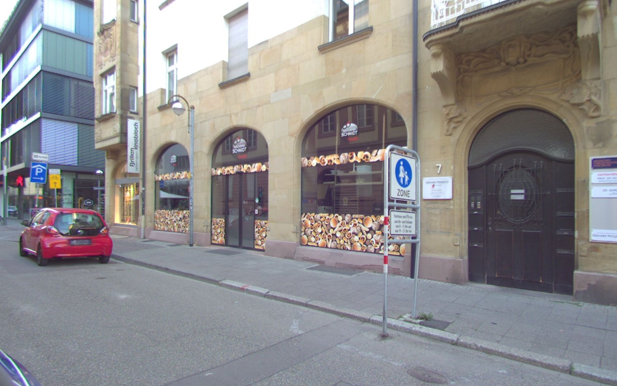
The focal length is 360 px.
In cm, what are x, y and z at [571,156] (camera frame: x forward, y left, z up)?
(560, -408, 55)

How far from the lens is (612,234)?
501cm

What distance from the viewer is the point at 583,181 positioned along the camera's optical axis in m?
5.34

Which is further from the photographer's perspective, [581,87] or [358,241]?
[358,241]

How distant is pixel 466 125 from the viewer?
6.39 meters

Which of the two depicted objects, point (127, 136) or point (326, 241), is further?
point (127, 136)

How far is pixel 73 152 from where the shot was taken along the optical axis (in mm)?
26790

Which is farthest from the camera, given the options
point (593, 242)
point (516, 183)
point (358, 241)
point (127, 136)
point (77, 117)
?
point (77, 117)

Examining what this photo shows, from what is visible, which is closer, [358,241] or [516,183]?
[516,183]

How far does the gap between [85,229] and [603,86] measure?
1132 centimetres

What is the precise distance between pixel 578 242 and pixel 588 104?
6.59ft

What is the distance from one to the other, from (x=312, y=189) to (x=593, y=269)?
19.9 ft

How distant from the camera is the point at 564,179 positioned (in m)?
5.65

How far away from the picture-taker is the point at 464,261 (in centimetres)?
624

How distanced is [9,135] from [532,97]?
42.9 metres

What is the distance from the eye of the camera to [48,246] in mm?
8579

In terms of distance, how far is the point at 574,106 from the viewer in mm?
5378

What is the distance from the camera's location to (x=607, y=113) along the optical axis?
16.7ft

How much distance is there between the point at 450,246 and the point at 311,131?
15.5 ft

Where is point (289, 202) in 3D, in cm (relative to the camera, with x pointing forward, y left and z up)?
(919, 49, -24)

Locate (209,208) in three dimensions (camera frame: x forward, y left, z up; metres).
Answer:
(11.81, 3.29, -0.49)

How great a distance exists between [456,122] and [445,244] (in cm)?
215

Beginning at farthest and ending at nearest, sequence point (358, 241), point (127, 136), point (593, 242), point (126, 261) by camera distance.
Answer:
point (127, 136) → point (126, 261) → point (358, 241) → point (593, 242)
